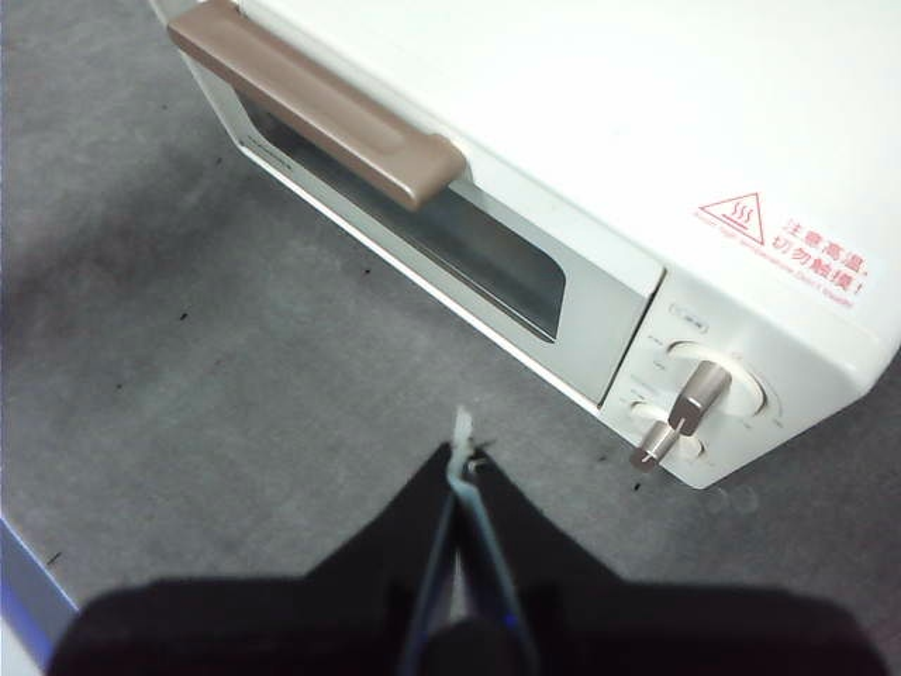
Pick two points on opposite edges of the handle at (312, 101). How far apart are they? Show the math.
Physical size ≈ 2.5 cm
Opposite edges: (294, 129), (332, 72)
Apparent size = √((332 - 294)² + (129 - 72)²) = 69 px
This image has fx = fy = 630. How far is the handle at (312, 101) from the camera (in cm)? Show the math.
Depth = focal length · physical size / apparent size = 630 · 2.5 / 69 = 22.8 cm
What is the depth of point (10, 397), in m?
0.397
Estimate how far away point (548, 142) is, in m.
0.206
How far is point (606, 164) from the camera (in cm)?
20.1
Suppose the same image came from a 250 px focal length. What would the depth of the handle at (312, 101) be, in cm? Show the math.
Depth = focal length · physical size / apparent size = 250 · 2.5 / 69 = 9.1 cm
